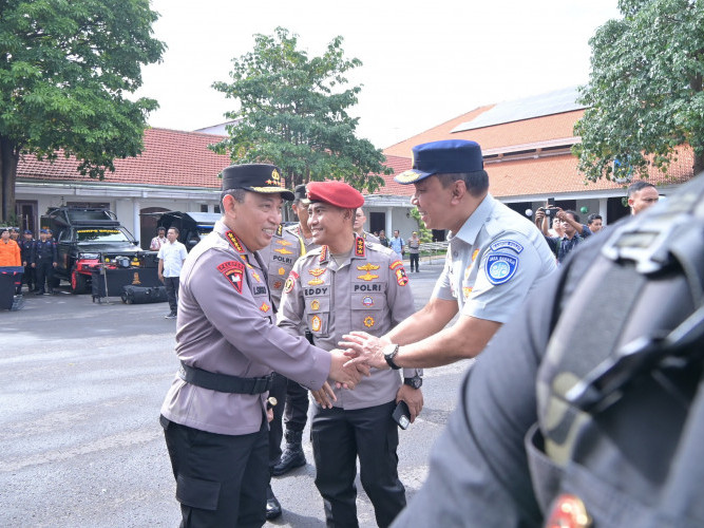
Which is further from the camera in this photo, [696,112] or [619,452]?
[696,112]

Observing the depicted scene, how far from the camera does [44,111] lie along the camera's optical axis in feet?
53.4

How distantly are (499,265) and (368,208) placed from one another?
30.9m

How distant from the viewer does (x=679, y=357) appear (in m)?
0.55

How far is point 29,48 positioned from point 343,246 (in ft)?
59.5

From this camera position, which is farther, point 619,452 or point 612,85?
point 612,85

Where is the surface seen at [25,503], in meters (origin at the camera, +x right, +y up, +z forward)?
(-2.06, -1.51, 3.73)

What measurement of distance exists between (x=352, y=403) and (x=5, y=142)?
20123 millimetres

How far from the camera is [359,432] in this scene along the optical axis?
10.1ft

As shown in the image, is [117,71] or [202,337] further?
[117,71]

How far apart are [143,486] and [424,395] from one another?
2.88 m

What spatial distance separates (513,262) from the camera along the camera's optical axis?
216 cm

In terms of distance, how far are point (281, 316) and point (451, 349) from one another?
1.58m

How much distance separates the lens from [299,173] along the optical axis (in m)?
21.0

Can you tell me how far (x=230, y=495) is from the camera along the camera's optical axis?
2.54 meters

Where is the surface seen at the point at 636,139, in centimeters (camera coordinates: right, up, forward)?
(844, 367, 1749)

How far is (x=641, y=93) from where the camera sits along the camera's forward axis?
55.6 feet

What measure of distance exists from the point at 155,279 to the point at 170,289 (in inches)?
122

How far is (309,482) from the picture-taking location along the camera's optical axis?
4211 millimetres

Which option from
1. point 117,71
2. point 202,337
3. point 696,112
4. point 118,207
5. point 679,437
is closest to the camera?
point 679,437

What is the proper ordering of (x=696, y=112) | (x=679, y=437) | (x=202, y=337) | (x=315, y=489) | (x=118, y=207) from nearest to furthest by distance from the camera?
1. (x=679, y=437)
2. (x=202, y=337)
3. (x=315, y=489)
4. (x=696, y=112)
5. (x=118, y=207)

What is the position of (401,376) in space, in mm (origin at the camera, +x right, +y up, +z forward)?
(306, -692, 3638)

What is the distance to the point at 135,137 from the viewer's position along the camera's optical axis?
1908 centimetres
